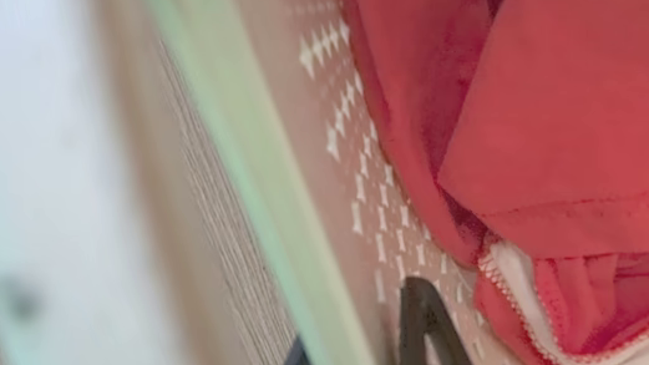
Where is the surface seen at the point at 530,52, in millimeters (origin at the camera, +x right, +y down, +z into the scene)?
(40, -26, 118)

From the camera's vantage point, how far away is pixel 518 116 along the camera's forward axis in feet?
0.410

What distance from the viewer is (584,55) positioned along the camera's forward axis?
115mm

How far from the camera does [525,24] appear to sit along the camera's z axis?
0.115m

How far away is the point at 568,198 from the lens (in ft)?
0.438

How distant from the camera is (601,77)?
11.7 centimetres

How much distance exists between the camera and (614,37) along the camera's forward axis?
0.368 ft

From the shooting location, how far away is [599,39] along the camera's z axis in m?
0.113

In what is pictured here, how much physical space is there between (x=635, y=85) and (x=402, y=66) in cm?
5.5

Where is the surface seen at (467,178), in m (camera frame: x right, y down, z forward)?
(0.033, -0.001, 0.137)

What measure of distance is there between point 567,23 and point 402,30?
0.156ft

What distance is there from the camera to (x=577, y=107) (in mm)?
121

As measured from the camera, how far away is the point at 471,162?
0.134 metres

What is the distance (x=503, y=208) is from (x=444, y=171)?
0.66 inches

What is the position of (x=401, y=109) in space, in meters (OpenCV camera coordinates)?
(0.019, -0.018, 0.149)
